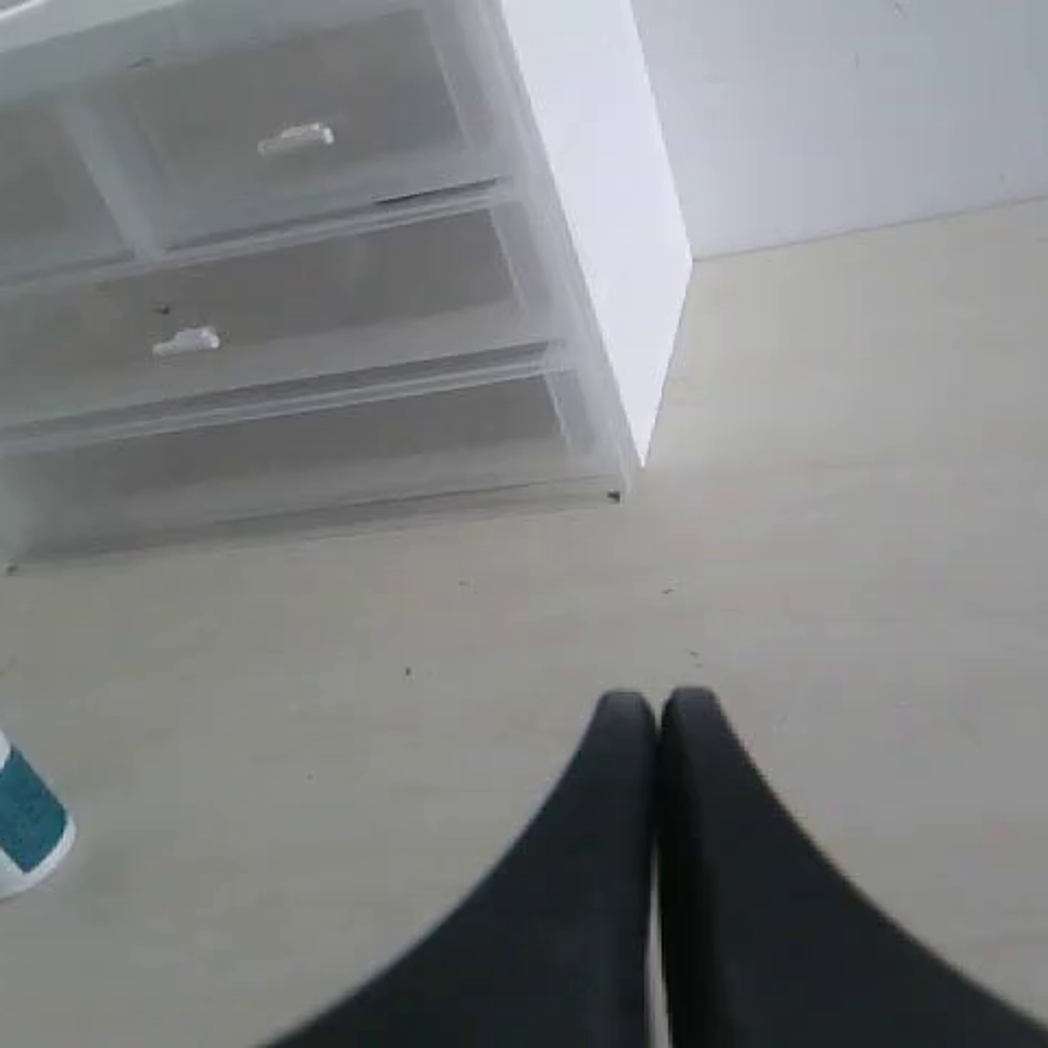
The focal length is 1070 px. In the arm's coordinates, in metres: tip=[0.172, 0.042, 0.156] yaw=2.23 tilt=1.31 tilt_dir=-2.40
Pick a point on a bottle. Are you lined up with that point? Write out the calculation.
Bottle: at (9, 806)
Where the gripper would land if it went straight down: below the image
Error right in the image ≈ -0.261 m
Error up in the image ≈ 0.152 m
Image right, in the arm's axes = (cos(yaw), sin(yaw)) = (cos(2.23), sin(2.23)) = (-0.612, 0.790)
Image up, in the arm's axes = (-sin(yaw), cos(yaw)) = (-0.790, -0.612)
Move = error right × image right + error up × image up = -0.261 × (-0.612, 0.790) + 0.152 × (-0.790, -0.612) = (0.040, -0.299) m
New position = tip + move = (0.172, 0.042) + (0.040, -0.299) = (0.212, -0.257) m
Distance to move = √(0.040² + (-0.299)²) = 0.302 m
Lined up (within 0.02 m)? 0.302 ≥ 0.02, so no
